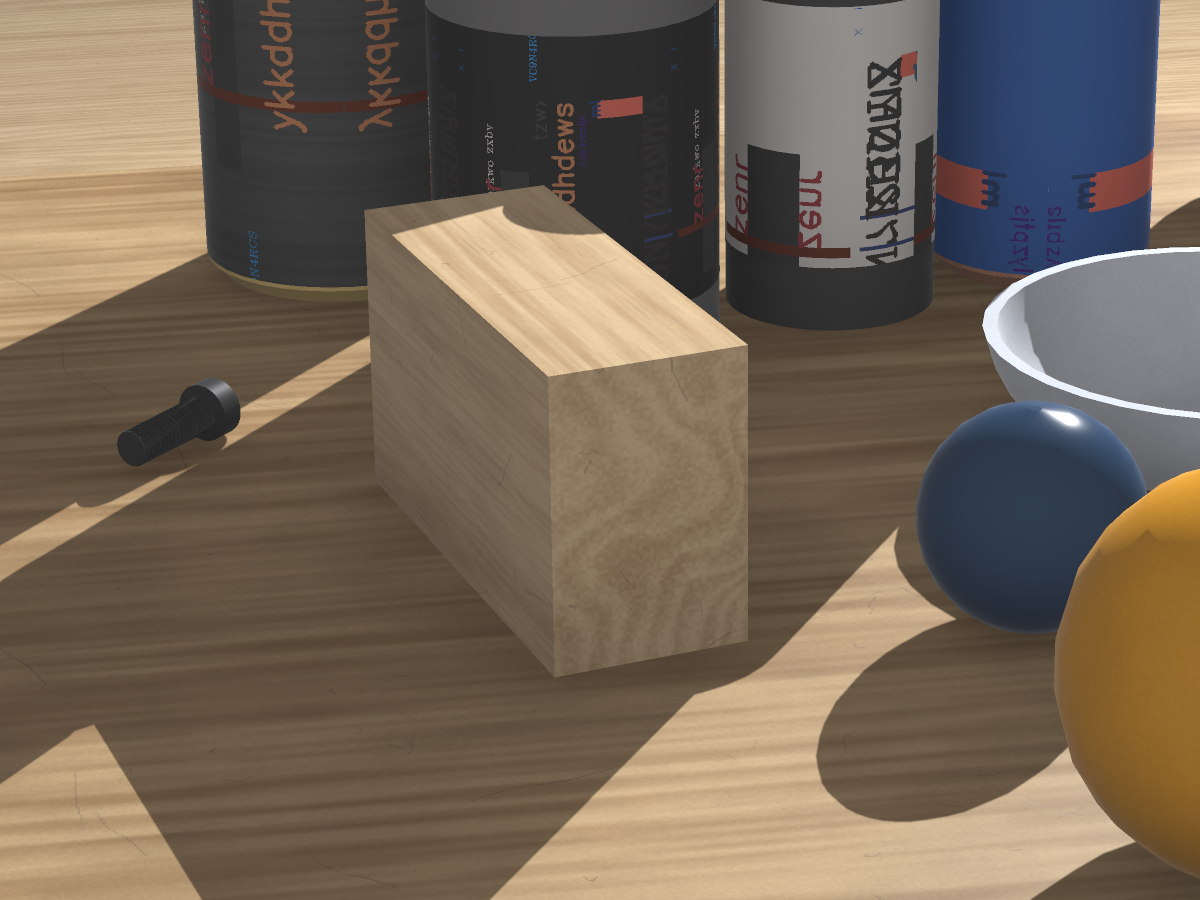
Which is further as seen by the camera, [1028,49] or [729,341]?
[1028,49]

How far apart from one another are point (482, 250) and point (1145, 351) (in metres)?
0.16

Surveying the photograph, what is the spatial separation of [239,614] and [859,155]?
0.656ft

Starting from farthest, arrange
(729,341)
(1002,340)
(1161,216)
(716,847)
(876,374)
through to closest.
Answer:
1. (1161,216)
2. (876,374)
3. (1002,340)
4. (729,341)
5. (716,847)

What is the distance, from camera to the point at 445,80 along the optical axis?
77.3 centimetres

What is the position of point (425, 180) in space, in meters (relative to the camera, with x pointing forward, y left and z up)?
(0.828, 0.040, 0.062)

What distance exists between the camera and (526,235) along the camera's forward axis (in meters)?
0.70

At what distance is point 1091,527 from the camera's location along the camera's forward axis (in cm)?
63.9

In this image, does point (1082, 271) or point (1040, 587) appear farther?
point (1082, 271)

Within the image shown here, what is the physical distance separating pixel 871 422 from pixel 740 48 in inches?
3.79

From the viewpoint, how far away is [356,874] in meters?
0.58

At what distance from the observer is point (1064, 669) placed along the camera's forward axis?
0.56 m

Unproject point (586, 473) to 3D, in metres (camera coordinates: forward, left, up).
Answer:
(0.636, 0.002, -0.004)

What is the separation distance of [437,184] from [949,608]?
0.18m

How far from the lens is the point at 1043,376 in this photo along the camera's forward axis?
0.70m

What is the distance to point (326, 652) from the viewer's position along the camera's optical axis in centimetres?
66.0

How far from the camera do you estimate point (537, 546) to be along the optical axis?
0.65 metres
